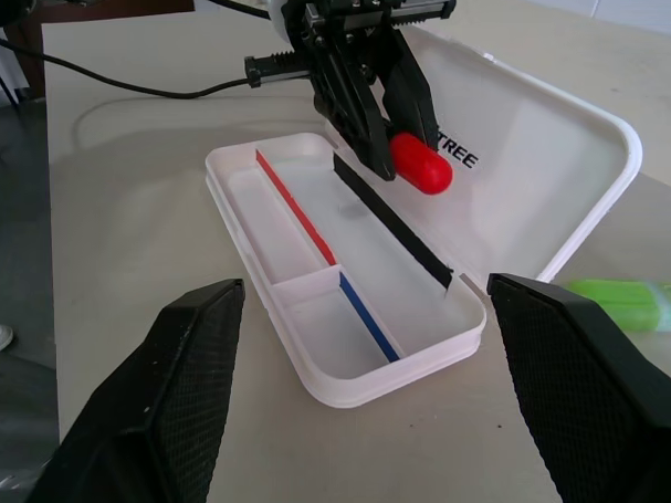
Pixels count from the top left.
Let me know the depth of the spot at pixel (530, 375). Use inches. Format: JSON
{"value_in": 3.3}
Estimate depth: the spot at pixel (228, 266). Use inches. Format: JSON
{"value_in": 9.6}
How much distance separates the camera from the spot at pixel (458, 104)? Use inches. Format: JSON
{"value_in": 9.5}
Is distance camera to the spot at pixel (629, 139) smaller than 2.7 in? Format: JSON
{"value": false}
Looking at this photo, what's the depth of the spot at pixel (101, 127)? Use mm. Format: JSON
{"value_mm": 366}
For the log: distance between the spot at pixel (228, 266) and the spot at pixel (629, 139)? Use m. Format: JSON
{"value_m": 0.196}
